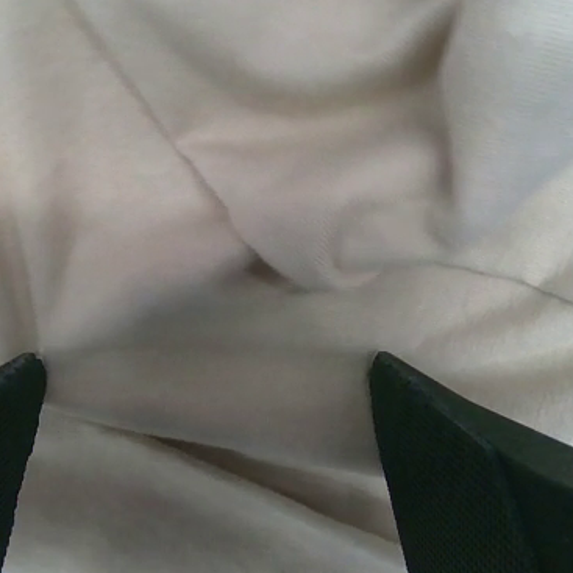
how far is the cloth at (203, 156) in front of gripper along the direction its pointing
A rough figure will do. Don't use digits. twenty-four millimetres
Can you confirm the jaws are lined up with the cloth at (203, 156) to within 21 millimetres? no
